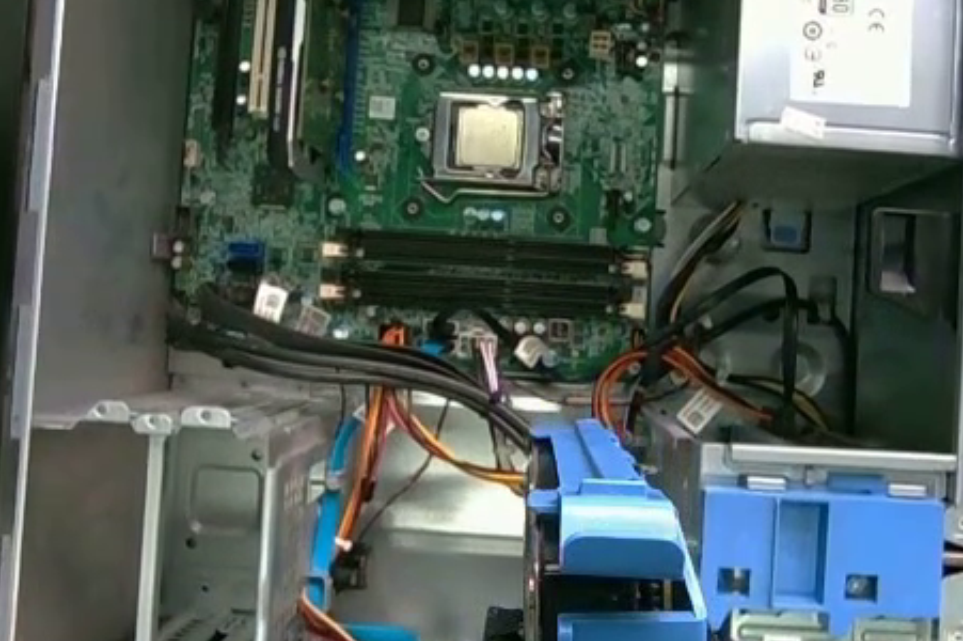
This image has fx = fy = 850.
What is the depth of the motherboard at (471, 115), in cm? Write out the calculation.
Real span ≈ 24.3 cm
Edges: (192, 68), (660, 148)
Span in the image = sqrt((660 - 192)^2 + (148 - 68)^2) = 475 px
Depth = focal length * real span / span in the image = 850 * 24.3 / 475 = 43.5 cm
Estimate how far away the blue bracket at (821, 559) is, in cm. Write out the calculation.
Real span ≈ 4.0 cm
Edges: (820, 611), (823, 492)
Span in the image = sqrt((823 - 820)^2 + (611 - 492)^2) = 119 px
Depth = focal length * real span / span in the image = 850 * 4.0 / 119 = 28.6 cm
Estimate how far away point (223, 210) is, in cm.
42.8
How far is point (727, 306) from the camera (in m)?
0.44
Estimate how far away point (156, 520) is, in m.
0.29
